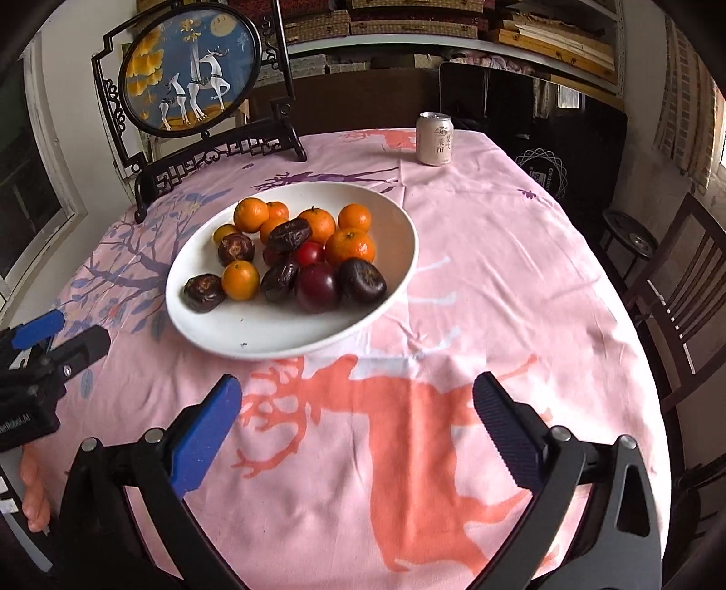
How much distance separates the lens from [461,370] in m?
0.186

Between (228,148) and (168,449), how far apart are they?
0.607 metres

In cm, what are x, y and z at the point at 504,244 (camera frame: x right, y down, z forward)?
(16.1, -5.7, 27.7)

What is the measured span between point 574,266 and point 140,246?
0.630 meters

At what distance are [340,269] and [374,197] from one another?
0.439 feet

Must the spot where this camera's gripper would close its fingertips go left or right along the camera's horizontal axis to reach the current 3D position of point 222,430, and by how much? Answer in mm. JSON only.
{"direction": "left", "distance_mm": 53}

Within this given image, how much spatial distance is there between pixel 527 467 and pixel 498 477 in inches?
4.16

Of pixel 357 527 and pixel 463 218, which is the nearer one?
pixel 357 527

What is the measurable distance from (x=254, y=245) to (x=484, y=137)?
591 millimetres

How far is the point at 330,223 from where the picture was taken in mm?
274

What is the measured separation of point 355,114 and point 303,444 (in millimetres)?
1206

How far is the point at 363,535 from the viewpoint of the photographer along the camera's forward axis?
0.401ft

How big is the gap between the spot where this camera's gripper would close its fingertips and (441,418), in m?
0.080

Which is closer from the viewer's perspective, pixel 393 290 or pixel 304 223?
pixel 393 290

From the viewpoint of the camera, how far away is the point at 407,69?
84.3 cm

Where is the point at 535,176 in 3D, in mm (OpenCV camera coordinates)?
(785, -533, 981)

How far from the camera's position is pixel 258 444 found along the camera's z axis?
0.549ft

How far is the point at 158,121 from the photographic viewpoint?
370 mm

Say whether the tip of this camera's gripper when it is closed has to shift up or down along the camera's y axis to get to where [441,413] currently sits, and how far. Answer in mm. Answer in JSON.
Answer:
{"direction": "down", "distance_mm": 42}

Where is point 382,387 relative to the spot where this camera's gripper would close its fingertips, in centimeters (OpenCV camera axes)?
(1.5, 2.8, 6.2)

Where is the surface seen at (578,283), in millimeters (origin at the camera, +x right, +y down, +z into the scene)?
(228, -13, 225)

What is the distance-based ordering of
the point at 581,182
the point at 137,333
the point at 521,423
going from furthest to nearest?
1. the point at 581,182
2. the point at 137,333
3. the point at 521,423

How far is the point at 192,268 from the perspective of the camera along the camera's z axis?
0.270 metres

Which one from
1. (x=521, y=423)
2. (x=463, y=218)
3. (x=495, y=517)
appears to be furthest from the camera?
(x=463, y=218)

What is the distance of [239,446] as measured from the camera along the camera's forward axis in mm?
165

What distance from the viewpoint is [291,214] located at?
1.105 feet

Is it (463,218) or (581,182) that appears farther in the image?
(581,182)
